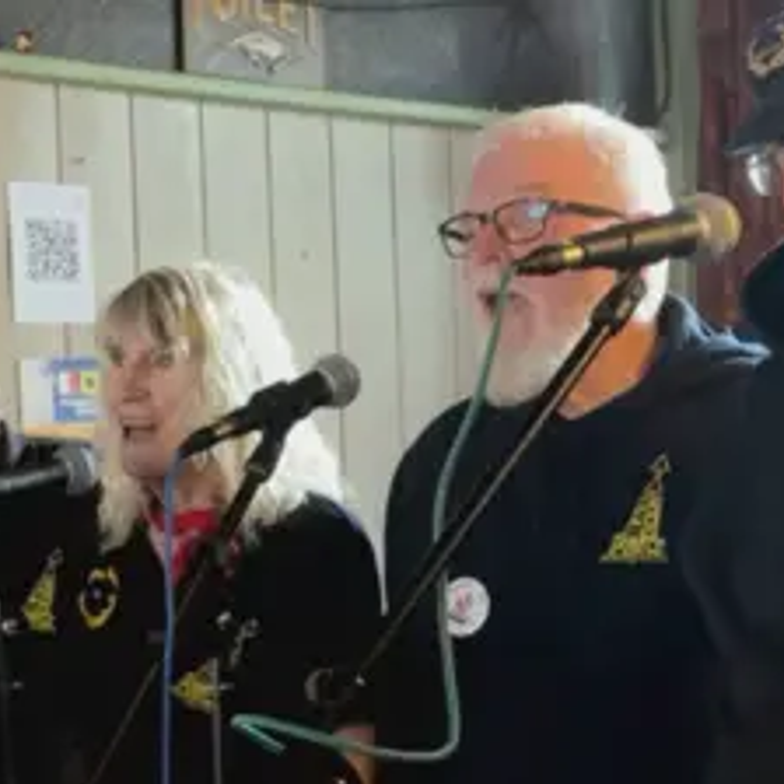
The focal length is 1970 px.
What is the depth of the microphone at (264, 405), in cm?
177.2
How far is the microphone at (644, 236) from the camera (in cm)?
155.0
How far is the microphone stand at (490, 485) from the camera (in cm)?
152.6
